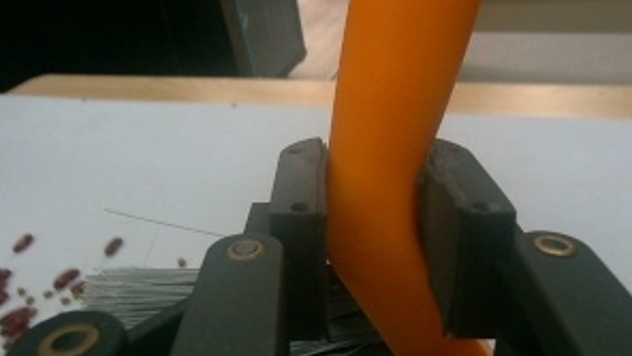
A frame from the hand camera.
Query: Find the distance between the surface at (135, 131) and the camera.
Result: Its depth is about 0.465 metres.
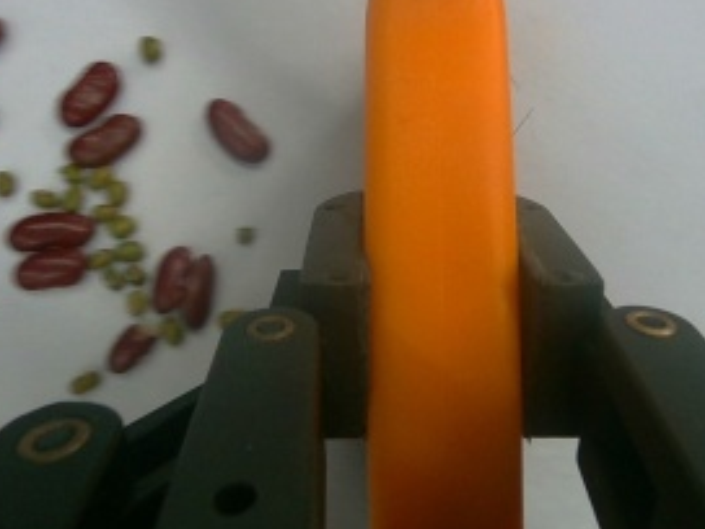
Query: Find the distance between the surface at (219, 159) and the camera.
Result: Its depth is about 0.130 metres.
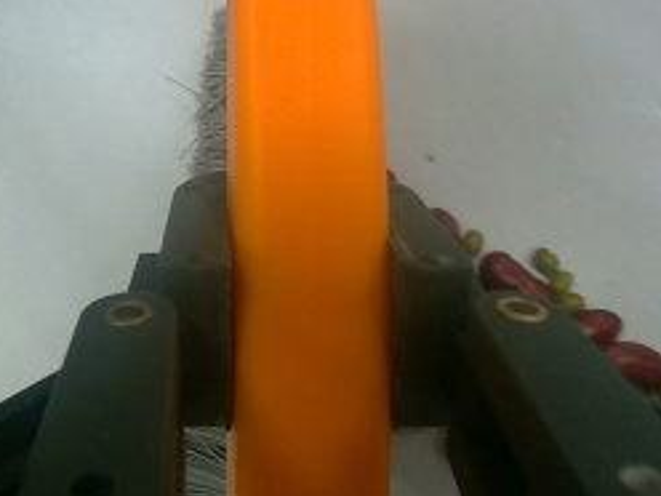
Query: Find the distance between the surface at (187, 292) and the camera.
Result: Its depth is about 0.074 metres.
